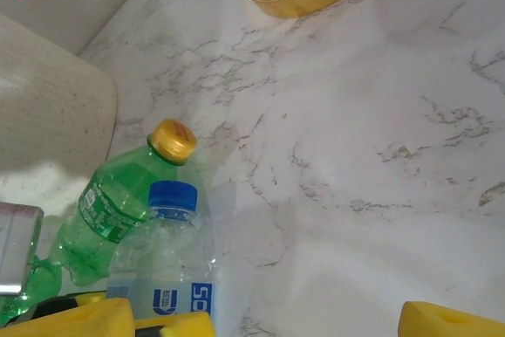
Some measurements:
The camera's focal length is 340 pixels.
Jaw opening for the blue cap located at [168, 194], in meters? 0.017 meters
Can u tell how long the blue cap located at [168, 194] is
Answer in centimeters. 2.9 centimeters
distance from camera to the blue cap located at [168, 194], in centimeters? 21.0 centimeters
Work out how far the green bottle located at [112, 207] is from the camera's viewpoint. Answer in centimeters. 23.2 centimeters
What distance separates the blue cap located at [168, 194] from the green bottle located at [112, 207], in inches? 2.0 inches
